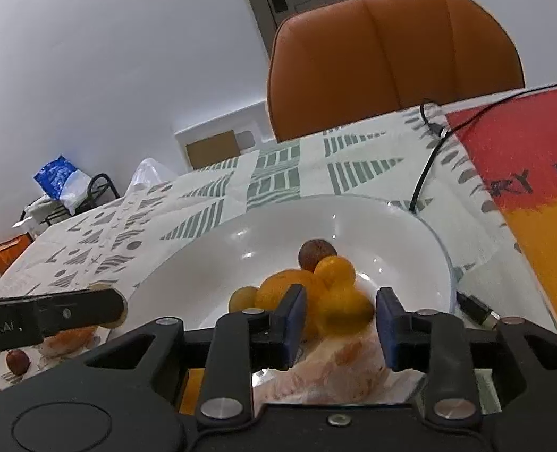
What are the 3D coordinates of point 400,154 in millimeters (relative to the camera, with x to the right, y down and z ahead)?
(116, -68, 362)

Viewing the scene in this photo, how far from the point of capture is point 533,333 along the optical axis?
73 millimetres

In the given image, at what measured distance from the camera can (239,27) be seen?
4.917ft

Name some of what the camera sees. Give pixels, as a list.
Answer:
- black cable [422, 180]

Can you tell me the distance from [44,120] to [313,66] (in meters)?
1.768

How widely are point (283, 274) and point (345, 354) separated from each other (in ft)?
0.199

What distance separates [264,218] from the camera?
0.941ft

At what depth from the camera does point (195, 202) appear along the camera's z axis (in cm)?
44.4

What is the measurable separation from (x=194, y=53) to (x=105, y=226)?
1.305 meters

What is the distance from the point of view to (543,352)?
69 millimetres

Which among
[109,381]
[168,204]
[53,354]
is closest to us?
[109,381]

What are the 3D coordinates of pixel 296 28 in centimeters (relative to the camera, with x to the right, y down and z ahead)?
(2.4, -36.2, 66.8)

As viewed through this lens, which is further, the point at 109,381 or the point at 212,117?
the point at 212,117

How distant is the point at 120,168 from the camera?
6.242 ft

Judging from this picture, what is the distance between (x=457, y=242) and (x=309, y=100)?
0.491m

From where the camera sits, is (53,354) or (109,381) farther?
(53,354)

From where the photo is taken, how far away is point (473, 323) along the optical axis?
182 mm

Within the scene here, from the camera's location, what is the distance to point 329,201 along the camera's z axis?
0.268 metres
